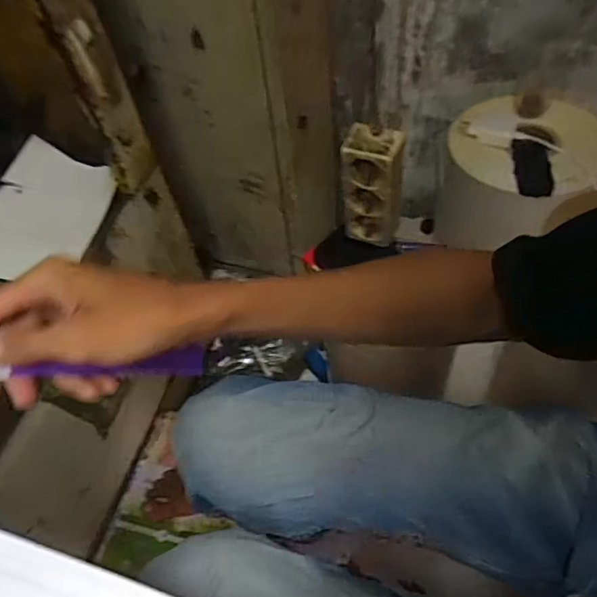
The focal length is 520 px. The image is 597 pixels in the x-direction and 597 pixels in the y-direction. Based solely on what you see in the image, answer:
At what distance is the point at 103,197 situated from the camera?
0.75 metres

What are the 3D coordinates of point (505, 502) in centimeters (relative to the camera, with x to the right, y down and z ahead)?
(15.1, 14.9, 38.1)

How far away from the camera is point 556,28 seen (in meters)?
0.85

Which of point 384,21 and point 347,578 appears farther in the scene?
point 384,21

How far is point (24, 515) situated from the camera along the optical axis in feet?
2.13

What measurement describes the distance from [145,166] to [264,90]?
0.26m

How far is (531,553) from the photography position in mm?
391

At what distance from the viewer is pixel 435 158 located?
1.16 metres

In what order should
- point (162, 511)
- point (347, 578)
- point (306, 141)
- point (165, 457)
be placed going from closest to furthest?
1. point (347, 578)
2. point (162, 511)
3. point (165, 457)
4. point (306, 141)

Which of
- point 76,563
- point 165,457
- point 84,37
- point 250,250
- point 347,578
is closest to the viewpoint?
point 76,563

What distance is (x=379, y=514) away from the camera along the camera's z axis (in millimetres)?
377

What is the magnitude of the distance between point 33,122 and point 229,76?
0.32 metres

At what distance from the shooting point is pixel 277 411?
0.38m

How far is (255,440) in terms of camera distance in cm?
37.2

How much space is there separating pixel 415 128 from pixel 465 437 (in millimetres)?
845

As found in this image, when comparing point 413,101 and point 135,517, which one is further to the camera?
point 413,101

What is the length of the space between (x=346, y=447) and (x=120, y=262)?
1.586 ft

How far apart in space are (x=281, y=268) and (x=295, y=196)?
243 millimetres

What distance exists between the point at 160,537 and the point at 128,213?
48.8 centimetres

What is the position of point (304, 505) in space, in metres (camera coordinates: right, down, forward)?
(0.004, 0.148, 0.372)

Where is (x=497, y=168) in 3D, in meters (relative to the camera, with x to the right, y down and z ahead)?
(0.333, -0.217, 0.873)

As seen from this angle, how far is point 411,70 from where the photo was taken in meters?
1.00

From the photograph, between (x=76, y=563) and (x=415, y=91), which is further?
(x=415, y=91)
